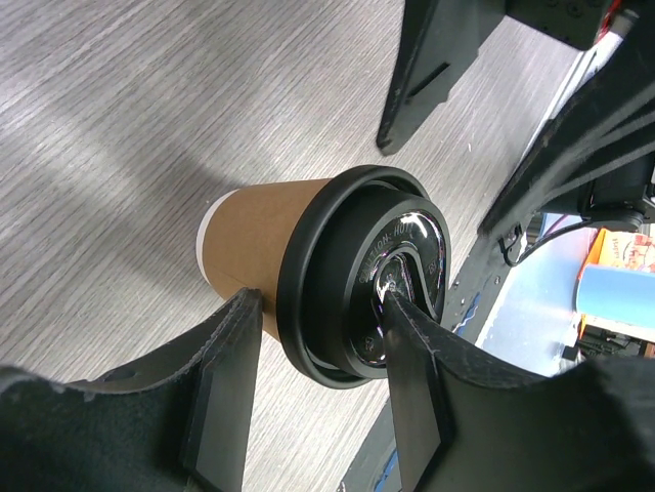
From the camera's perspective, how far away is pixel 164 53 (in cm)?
17.6

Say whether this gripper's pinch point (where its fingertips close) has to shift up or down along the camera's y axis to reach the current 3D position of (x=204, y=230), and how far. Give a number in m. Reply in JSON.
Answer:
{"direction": "up", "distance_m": 0.027}

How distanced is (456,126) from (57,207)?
0.321 meters

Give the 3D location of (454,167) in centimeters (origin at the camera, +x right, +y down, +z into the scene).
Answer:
(11.8, -7.5, 37.6)

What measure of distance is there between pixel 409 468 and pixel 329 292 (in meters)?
0.054

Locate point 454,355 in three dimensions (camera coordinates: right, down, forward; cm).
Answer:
(2.7, 2.3, 8.5)

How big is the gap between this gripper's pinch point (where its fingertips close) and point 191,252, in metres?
0.085

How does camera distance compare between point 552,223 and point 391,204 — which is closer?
point 391,204

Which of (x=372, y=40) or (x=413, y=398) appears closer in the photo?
(x=413, y=398)

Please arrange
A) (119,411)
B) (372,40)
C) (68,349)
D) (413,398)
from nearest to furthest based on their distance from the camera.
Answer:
(119,411) < (413,398) < (68,349) < (372,40)

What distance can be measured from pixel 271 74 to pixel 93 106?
0.093 meters

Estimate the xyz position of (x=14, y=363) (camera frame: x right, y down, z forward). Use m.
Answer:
(-0.123, 0.045, 0.156)

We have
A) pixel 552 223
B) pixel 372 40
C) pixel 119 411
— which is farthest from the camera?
pixel 552 223

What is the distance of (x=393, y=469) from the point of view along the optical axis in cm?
38.5

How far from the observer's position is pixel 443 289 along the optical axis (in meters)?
0.169

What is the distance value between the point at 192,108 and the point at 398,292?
12.9 cm

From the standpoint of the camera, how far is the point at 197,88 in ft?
0.621

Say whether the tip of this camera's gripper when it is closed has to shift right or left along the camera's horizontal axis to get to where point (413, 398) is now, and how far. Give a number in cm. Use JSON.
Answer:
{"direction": "right", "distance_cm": 2.3}

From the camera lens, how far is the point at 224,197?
0.672 ft

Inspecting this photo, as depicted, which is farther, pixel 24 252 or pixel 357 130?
pixel 357 130

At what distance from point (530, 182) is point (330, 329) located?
79 millimetres

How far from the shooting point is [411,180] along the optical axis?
15.6cm

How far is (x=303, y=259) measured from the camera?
0.422 feet

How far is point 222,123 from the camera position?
0.202m

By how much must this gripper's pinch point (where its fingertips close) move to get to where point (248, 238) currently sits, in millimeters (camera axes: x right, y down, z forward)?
(-29, -22, 11)

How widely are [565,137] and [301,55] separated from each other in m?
0.162

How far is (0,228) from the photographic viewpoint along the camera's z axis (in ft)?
0.478
